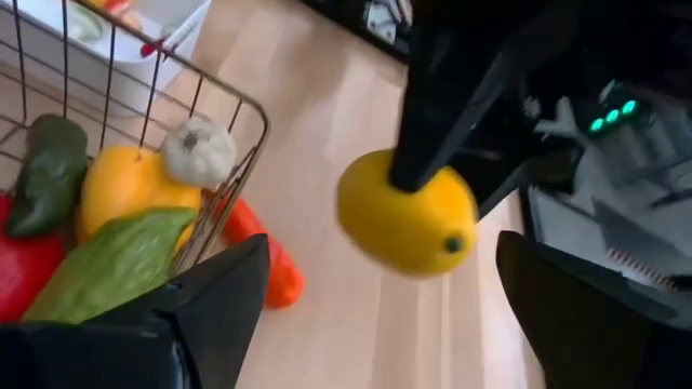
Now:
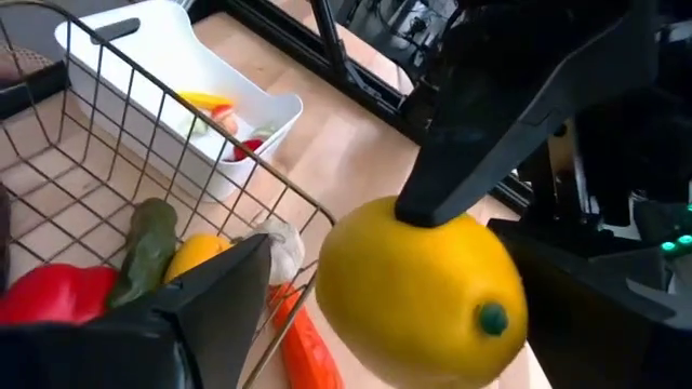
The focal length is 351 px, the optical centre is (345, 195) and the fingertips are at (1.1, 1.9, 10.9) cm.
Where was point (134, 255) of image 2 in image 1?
[29, 175]
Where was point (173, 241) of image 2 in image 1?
[83, 159]
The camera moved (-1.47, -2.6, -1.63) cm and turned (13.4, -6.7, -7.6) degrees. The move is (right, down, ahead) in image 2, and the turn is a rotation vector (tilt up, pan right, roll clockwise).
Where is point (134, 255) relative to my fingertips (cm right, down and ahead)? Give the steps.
Same point in image 1: (29, 175)
Lens distortion: small
Corrected for the turn = (29, 175) rotated by (-13.4, 6.7, 7.6) degrees = (96, 220)
Shift in x = 96 - 134 = -38 px
Pixels from centre = 96 - 345 = -249 px
Depth = (focal length * move right - pixels from centre * move ahead) / shift = (351 * (-1.47) - (-249) * (-1.63)) / (-38) = (-515.97 - 405.87) / (-38) = -921.84 / (-38) = 24.3 cm
Right of the camera = (x - centre x) * depth / focal length = (134 - 345) * 24.3 / 351 = -14.6 cm
Down from the camera = (y - centre y) * depth / focal length = (255 - 195) * 24.3 / 351 = 4.2 cm
From the fingertips = (right, down, depth) - fingertips = (-14.6, 4.2, 24.3) - (1.1, 1.9, 10.9) = (-15.7, 2.3, 13.4) cm
If I closed now, would that point be between the fingertips? no
